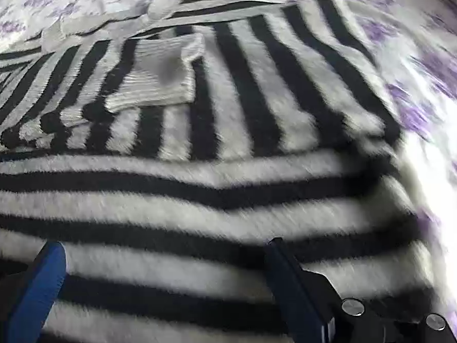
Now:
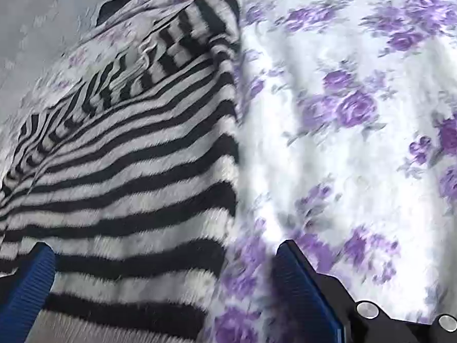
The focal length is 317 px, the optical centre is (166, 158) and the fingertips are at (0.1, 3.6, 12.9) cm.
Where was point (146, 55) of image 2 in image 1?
[191, 69]
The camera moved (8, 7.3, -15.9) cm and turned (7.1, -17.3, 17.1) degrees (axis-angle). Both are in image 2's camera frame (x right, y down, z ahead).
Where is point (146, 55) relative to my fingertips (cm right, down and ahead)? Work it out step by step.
In image 1: (191, 69)
Lens distortion: small
With the camera's turn undone = (191, 69) rotated by (-7.1, 17.3, -17.1) degrees = (266, 88)
Disparity in x = 266 − 146 = 120 px
Pixels from centre = 266 − 166 = 100 px
Depth = (focal length × move right − pixels from centre × move ahead) / disparity = (317 × 8 − 100 × (-15.9)) / 120 = (2536 − (-1590)) / 120 = 4126 / 120 = 34.4 cm
Right of the camera ≈ -2.3 cm
Down from the camera ≈ -11.6 cm
From the fingertips = (right, down, depth) − fingertips = (-2.3, -11.6, 34.4) − (0.1, 3.6, 12.9) = (-2.4, -15.2, 21.5) cm
Is that point where the fingertips would close? no
